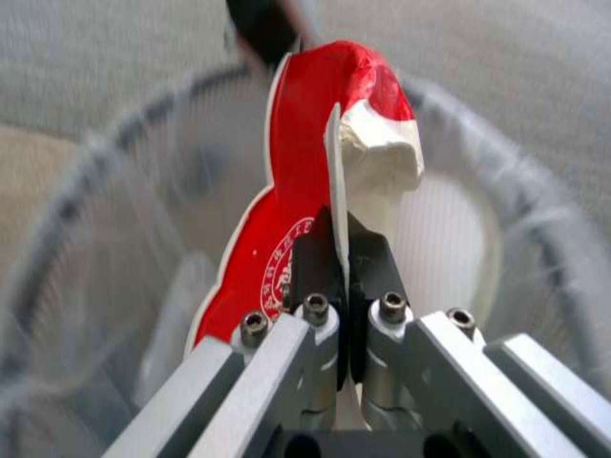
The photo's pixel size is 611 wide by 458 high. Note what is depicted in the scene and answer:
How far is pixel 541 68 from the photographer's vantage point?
117.7 centimetres

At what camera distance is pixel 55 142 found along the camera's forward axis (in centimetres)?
59.0

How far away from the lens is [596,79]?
3.973ft

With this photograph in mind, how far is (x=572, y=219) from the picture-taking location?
76.1 centimetres

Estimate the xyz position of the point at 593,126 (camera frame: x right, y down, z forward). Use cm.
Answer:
(96.2, -26.4, 101.6)

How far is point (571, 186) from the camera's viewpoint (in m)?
0.831

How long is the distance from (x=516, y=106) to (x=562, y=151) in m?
0.171

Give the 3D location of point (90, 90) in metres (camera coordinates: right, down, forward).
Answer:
(-0.486, -0.239, 0.682)

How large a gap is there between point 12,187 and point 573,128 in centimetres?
146.8

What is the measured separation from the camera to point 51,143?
0.589m

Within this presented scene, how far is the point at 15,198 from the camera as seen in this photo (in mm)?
518

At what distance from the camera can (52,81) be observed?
67.2 cm

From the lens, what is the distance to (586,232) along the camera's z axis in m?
0.745

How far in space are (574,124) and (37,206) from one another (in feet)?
4.758

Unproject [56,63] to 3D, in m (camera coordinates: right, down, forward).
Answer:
(-0.576, -0.291, 0.699)

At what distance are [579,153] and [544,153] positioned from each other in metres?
0.141
